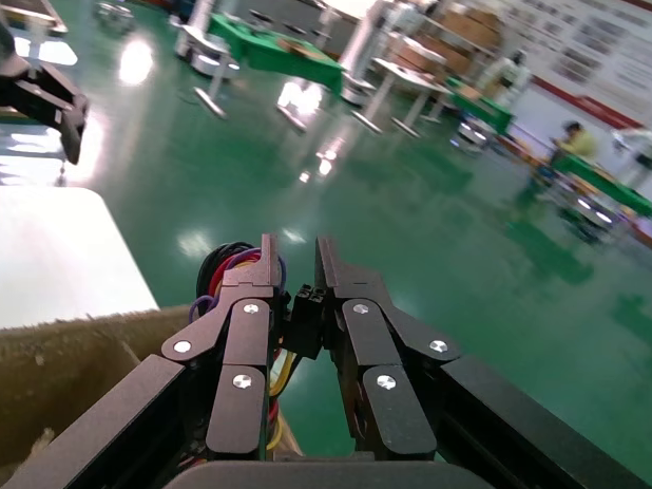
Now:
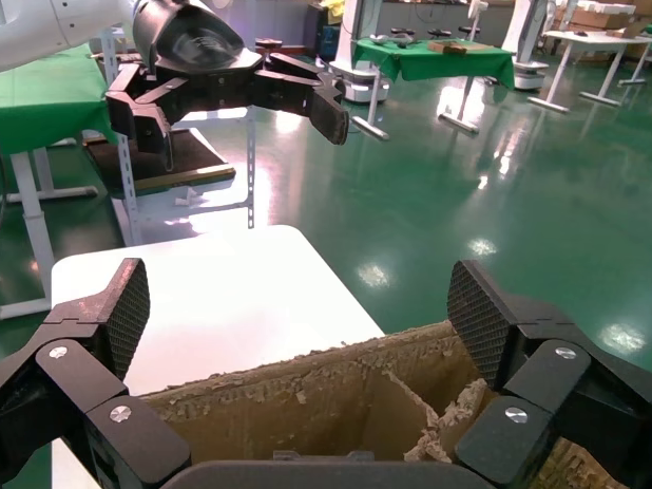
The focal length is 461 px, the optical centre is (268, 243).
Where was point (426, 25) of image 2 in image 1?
[284, 17]
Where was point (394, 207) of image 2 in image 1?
[216, 186]
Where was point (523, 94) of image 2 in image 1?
[350, 107]
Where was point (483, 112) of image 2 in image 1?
[314, 114]
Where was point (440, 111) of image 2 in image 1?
[279, 103]
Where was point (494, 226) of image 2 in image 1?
[304, 219]
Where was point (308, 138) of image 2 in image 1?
[149, 100]
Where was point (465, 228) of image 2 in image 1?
[279, 216]
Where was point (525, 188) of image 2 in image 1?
[336, 190]
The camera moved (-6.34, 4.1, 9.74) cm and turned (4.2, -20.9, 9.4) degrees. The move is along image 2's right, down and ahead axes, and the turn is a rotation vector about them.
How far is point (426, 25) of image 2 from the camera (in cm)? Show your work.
Same point in image 1: (284, 17)
Lens distortion: small
Without the rotation = (284, 17) rotated by (-4.2, 20.9, -9.4) degrees = (421, 31)
Parallax in y = 31 - 25 = 6 px, too small to triangulate
Estimated depth: about 626.1 cm
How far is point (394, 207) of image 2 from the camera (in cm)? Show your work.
Same point in image 1: (216, 186)
Lens distortion: small
Without the rotation = (216, 186) rotated by (-4.2, 20.9, -9.4) degrees = (380, 215)
Parallax in x = 380 - 394 = -14 px
Pixels from centre = 380 - 268 = 112 px
Depth = (focal length * move right - pixels from centre * move ahead) / parallax = (461 * (-6.34) - 112 * 9.74) / (-14) = (-2922.74 - 1090.88) / (-14) = -4013.62 / (-14) = 286.7 cm
